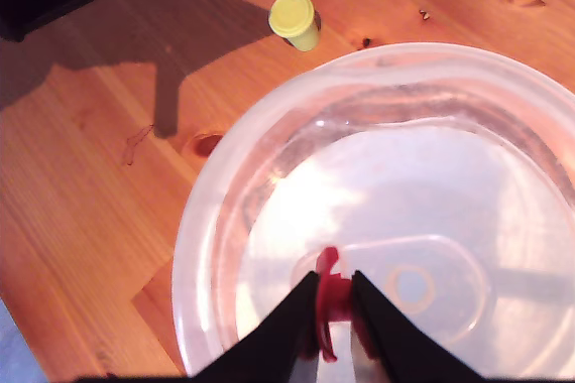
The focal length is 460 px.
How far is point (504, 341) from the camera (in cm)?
18.8
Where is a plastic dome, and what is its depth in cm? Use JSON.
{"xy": [432, 208], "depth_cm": 19.8}
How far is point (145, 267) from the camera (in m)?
0.328
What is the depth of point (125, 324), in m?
0.324
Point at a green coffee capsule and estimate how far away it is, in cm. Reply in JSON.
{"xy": [294, 21], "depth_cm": 29.7}
